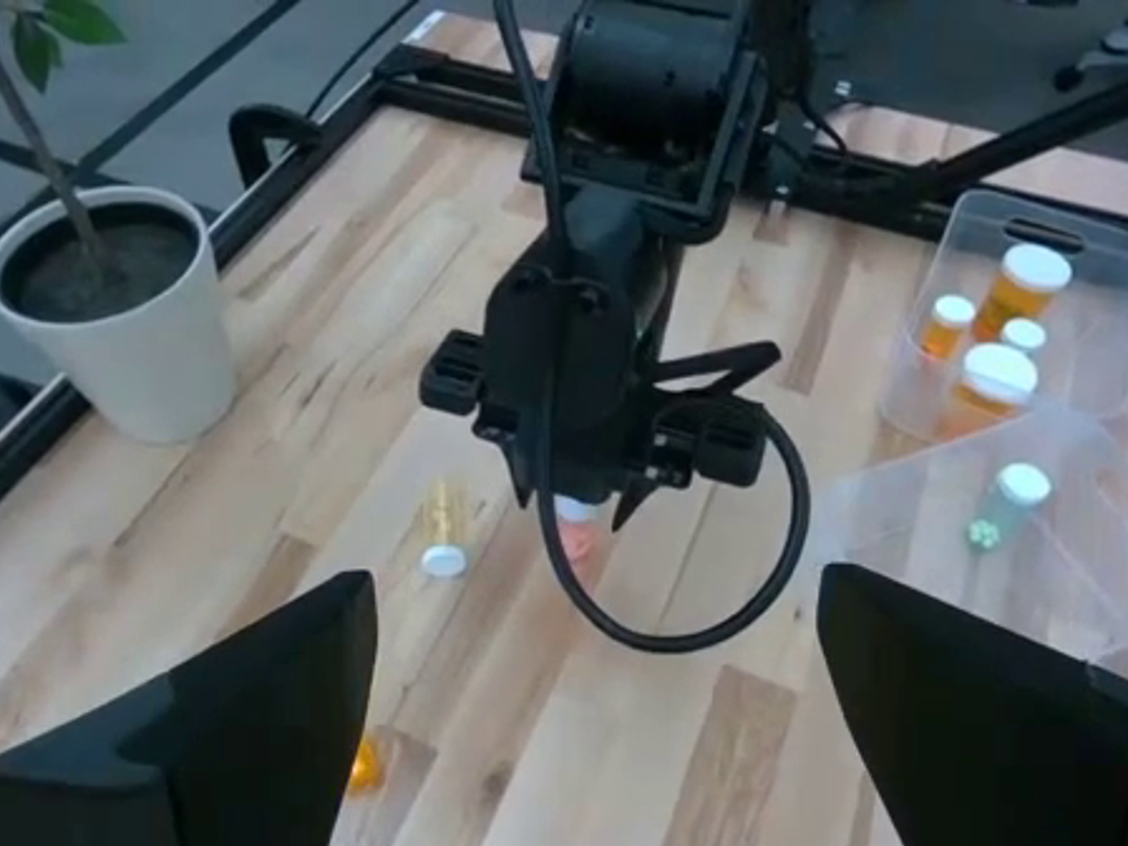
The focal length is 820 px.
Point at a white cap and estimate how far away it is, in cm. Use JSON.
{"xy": [1033, 265], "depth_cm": 58.6}
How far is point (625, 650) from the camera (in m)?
0.499
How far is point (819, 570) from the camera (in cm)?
52.7
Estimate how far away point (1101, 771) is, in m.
0.060
